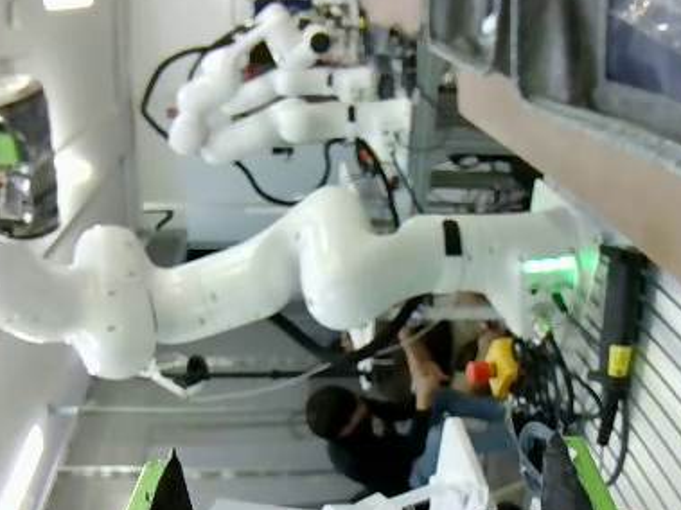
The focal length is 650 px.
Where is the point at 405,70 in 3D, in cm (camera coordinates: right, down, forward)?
(20.1, -57.1, 198.5)

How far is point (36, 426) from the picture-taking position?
3.32 meters

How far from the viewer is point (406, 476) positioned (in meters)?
2.85

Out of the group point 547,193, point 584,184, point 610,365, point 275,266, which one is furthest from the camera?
point 547,193

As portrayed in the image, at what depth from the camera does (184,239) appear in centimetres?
586.5

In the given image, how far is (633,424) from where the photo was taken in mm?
748

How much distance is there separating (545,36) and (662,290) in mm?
336

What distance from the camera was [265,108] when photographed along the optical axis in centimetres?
208.3

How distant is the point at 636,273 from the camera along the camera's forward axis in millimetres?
739

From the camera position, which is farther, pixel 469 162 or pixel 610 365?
pixel 469 162

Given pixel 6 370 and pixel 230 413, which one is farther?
pixel 230 413

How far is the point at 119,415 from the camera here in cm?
397.1

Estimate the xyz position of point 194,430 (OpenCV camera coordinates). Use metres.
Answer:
(-0.923, 1.106, 4.011)

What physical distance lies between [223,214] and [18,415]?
118.06 inches

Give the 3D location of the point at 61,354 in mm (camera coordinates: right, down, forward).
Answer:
(-1760, 617, 3882)

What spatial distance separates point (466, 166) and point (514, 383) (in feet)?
4.80

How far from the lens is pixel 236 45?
198.0 centimetres

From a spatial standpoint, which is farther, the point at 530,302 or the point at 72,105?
the point at 72,105

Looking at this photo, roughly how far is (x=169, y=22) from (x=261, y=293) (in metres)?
5.04

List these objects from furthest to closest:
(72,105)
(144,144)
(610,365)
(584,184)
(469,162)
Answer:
1. (144,144)
2. (72,105)
3. (469,162)
4. (610,365)
5. (584,184)

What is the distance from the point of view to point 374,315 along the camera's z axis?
86.9 centimetres

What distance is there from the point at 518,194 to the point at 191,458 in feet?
8.39

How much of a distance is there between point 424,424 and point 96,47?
3.63 metres
